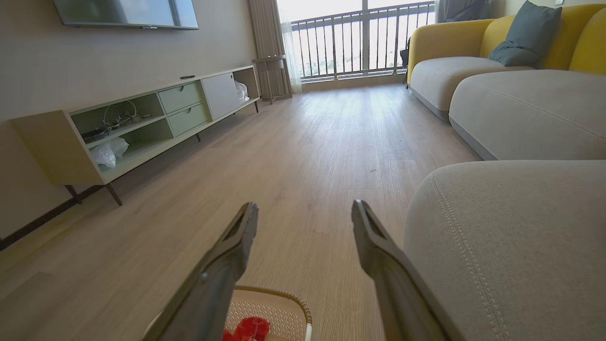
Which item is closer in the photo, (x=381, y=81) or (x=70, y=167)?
(x=70, y=167)

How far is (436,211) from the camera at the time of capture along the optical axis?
389mm

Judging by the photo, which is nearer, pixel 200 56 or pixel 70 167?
pixel 70 167

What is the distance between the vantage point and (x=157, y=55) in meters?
1.710

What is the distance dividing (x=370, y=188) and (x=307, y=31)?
2936 mm

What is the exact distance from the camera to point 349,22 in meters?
3.030

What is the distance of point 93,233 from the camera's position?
1.012 metres

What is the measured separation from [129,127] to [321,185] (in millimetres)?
1058

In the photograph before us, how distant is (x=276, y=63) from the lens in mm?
3001

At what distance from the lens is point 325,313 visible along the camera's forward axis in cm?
57.7

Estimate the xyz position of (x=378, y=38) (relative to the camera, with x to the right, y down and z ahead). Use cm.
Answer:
(99.5, -173.6, 305.4)

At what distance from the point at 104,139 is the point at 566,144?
5.682 ft

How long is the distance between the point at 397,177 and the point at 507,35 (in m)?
1.368

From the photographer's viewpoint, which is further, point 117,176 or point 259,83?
point 259,83

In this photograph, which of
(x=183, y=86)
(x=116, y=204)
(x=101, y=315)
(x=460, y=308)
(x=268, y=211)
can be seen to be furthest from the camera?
(x=183, y=86)

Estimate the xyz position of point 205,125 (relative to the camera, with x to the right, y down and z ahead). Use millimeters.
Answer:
(-739, -339, 1770)

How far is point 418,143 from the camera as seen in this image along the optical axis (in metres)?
1.356

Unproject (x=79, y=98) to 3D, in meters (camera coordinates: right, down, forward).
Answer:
(-1.218, -0.389, 1.230)

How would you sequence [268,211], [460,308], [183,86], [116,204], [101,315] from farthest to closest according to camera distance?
[183,86], [116,204], [268,211], [101,315], [460,308]

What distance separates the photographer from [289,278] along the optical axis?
676 mm

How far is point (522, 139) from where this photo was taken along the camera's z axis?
0.775 m

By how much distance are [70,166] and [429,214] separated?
147.8cm

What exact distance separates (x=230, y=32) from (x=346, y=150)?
7.172 ft
